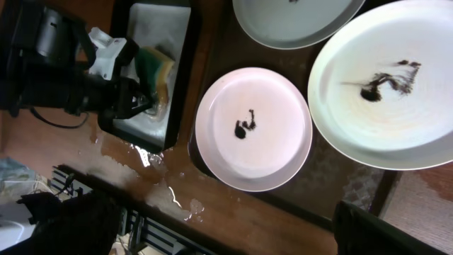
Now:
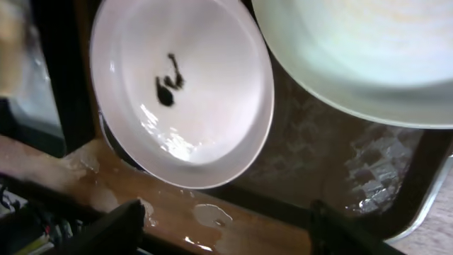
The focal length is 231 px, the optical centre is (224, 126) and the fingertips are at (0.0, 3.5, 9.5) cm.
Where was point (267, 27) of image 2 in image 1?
[313, 109]
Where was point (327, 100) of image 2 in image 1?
[338, 150]
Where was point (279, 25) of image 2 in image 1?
[318, 109]
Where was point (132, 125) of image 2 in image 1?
[211, 145]
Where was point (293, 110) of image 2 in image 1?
[318, 154]
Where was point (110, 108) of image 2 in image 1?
[200, 132]
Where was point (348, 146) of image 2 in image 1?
[346, 177]
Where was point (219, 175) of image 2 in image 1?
[265, 185]
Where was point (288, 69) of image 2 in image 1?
[320, 130]
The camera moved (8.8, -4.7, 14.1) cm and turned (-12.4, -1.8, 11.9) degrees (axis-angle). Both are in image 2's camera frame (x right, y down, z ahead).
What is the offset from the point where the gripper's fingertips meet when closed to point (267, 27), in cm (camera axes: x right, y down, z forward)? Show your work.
Match in image 1: (313, 109)
Lens distortion: small
Without the rotation = (313, 109) rotated by (12.4, 1.8, -11.9) degrees = (315, 37)
Parallax in x = 315 - 267 = 48 px
Pixels from centre = 315 - 224 = 91 px
Depth = (focal length * move right - pixels from centre * move ahead) / parallax = (231 * 8.8 - 91 * 14.1) / 48 = (2032.8 - 1283.1) / 48 = 749.7 / 48 = 15.6 cm
Right of the camera = (x - centre x) * depth / focal length = (267 - 224) * 15.6 / 231 = 2.9 cm
Down from the camera = (y - centre y) * depth / focal length = (27 - 126) * 15.6 / 231 = -6.7 cm
Offset = (right, down, depth) - fingertips = (2.9, -6.7, 15.6) - (0.0, 3.5, 9.5) = (2.9, -10.2, 6.1) cm
Between the fingers? no
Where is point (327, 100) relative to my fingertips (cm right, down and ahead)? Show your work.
Match in image 1: (338, 150)
Lens distortion: small
Without the rotation = (338, 150) rotated by (12.4, 1.8, -11.9) degrees = (346, 75)
Parallax in y = 75 - 100 = -25 px
Pixels from centre = 75 - 126 = -51 px
Depth = (focal length * move down - pixels from centre * move ahead) / parallax = (231 * (-4.7) - (-51) * 14.1) / (-25) = (-1085.7 - (-719.1)) / (-25) = -366.6 / (-25) = 14.7 cm
Right of the camera = (x - centre x) * depth / focal length = (327 - 224) * 14.7 / 231 = 6.6 cm
Down from the camera = (y - centre y) * depth / focal length = (100 - 126) * 14.7 / 231 = -1.7 cm
Offset = (right, down, depth) - fingertips = (6.6, -1.7, 14.7) - (0.0, 3.5, 9.5) = (6.6, -5.2, 5.2) cm
Between the fingers? no
